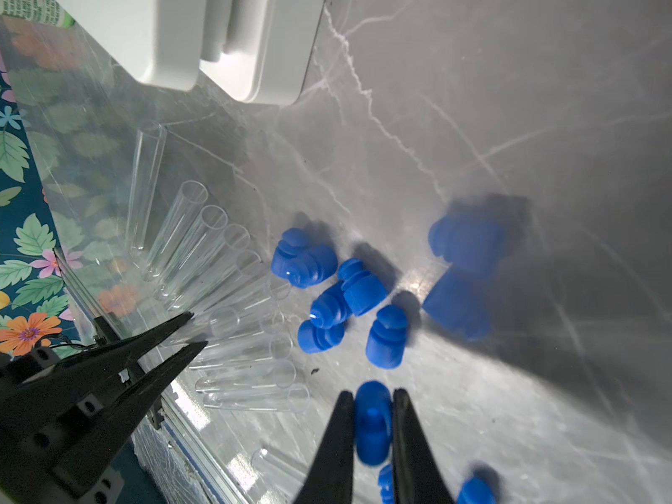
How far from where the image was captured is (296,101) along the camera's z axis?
121mm

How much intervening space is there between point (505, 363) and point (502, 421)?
0.077ft

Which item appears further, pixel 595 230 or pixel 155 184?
pixel 155 184

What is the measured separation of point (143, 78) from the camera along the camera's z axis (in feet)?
0.275

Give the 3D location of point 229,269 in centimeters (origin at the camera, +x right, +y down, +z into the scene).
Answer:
(-7.0, 1.0, 19.8)

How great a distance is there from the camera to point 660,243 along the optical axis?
0.198ft

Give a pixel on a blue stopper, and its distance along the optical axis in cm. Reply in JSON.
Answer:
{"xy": [371, 419], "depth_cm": 8.3}

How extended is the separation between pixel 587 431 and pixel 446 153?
9.3cm

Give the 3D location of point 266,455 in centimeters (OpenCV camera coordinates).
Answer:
(-5.5, 15.5, 24.2)

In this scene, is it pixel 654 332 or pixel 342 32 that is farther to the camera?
pixel 342 32

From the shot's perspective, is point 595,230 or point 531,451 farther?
point 531,451

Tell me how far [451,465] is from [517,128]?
12.8cm

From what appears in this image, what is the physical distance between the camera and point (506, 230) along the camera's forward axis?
8.2 centimetres

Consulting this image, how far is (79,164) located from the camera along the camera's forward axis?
35.0cm

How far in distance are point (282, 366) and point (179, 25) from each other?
0.166 m

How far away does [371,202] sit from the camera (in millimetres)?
110

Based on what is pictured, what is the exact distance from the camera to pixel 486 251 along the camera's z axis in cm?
8.7

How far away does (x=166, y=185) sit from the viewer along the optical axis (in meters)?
0.222
